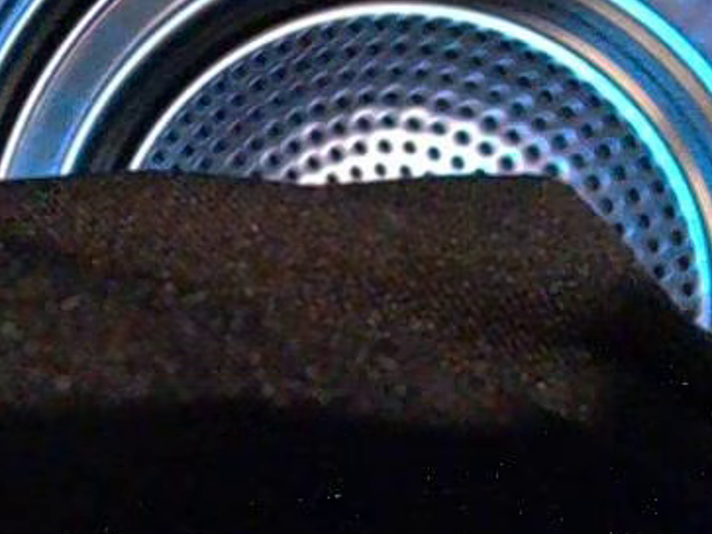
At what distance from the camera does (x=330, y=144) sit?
432mm

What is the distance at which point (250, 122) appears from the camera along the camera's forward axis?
0.43 m

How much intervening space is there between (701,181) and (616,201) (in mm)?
39

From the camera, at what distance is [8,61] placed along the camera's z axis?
38.8 centimetres

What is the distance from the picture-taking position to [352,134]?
43.0 cm

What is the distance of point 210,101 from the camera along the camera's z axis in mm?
431

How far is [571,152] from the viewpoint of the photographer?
415 mm

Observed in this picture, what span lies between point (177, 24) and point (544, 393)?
14.74 inches

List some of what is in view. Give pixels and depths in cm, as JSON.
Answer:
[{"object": "round steel washer drum", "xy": [438, 103], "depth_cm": 42.1}]

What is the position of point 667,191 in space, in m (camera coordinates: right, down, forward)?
(0.154, -0.037, 0.409)

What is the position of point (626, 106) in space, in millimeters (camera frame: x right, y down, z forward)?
(133, -79, 406)

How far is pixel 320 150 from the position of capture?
0.43 metres

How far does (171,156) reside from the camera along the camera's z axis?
43.2cm

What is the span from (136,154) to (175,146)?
22mm

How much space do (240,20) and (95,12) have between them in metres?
0.08
